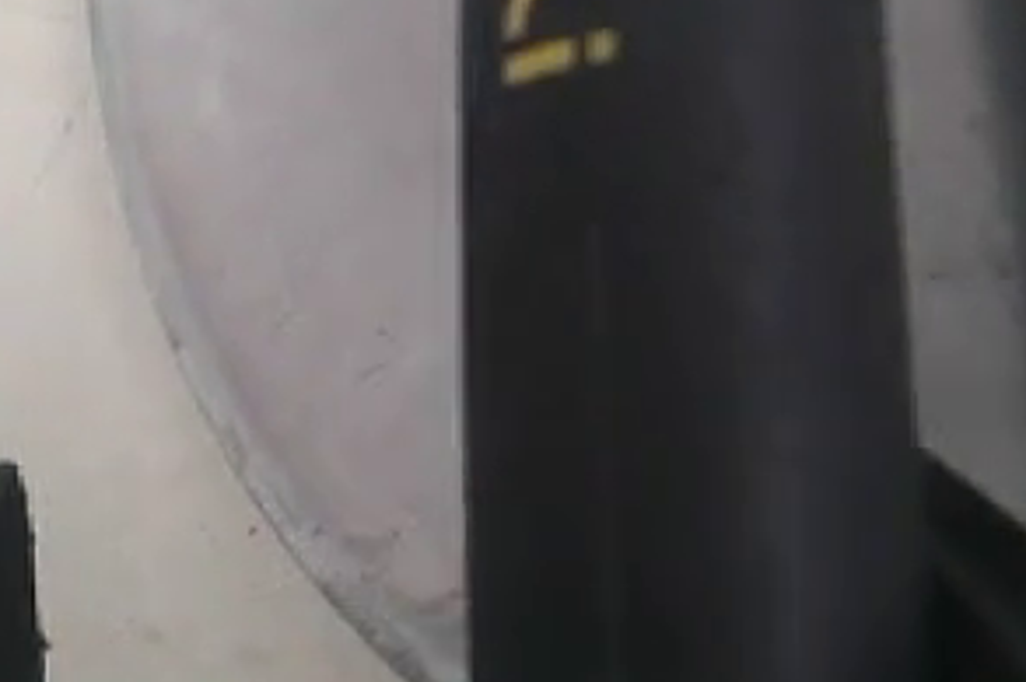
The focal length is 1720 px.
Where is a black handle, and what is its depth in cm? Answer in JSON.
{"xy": [681, 201], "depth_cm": 9.3}
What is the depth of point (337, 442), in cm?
17.7
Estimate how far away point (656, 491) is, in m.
0.091
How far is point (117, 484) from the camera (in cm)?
22.7
